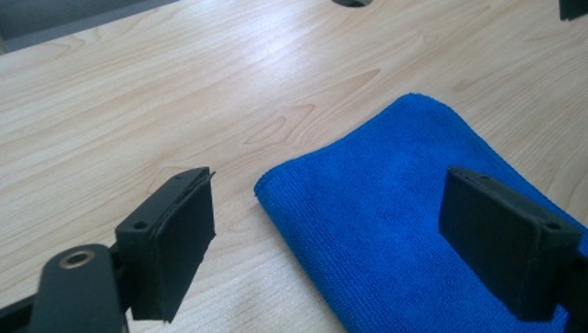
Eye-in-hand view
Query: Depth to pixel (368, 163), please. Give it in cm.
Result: 19.5 centimetres
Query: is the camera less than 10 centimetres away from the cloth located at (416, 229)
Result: no
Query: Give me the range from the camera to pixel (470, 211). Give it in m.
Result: 0.083 metres
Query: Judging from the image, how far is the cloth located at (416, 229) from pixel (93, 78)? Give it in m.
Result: 0.259 metres
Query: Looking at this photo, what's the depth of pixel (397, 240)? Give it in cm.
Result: 17.0 centimetres
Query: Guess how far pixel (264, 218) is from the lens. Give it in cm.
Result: 17.8 centimetres
